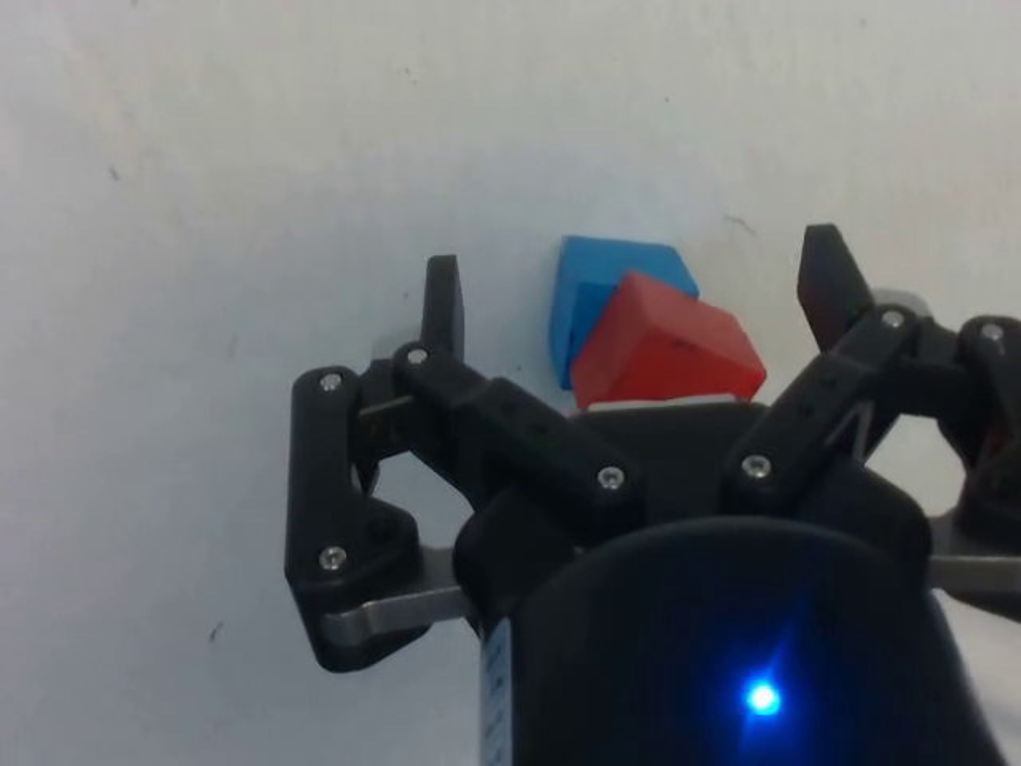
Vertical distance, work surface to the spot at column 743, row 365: 4.0 inches
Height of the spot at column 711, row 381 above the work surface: 4.0 inches
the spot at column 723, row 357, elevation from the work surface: 4.1 inches
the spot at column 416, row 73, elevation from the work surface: 0.0 inches
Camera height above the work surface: 15.5 inches
